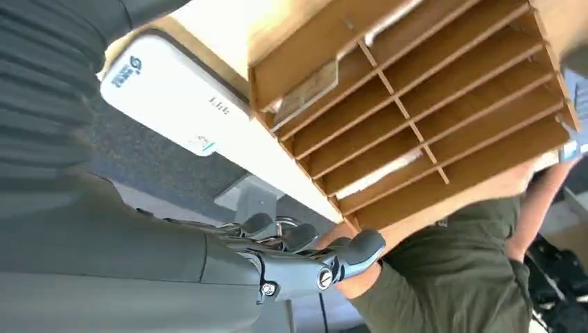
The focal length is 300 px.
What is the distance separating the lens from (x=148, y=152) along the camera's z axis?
1342 millimetres

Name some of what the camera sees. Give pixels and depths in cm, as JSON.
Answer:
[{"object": "card", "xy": [378, 176], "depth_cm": 29.2}, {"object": "box", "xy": [430, 103], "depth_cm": 24.4}]

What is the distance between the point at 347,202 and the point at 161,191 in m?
1.449

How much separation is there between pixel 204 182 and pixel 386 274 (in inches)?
46.18

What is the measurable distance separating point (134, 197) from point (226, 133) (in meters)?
1.453

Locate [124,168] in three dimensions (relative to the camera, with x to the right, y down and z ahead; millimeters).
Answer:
(-789, 1, 1385)

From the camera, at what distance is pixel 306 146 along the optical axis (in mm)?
274

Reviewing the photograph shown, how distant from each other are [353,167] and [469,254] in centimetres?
55.8

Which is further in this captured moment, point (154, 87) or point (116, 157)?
point (116, 157)

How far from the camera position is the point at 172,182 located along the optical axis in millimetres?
1513

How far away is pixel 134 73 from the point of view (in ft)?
0.836

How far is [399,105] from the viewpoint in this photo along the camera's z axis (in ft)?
0.802

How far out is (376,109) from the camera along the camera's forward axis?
247 millimetres

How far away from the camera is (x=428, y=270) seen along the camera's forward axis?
67.0cm

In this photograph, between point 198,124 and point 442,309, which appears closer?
point 198,124

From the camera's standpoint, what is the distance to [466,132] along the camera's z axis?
0.263 m

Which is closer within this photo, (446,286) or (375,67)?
(375,67)

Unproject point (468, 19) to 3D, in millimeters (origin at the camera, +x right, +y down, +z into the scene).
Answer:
(131, -112, 223)
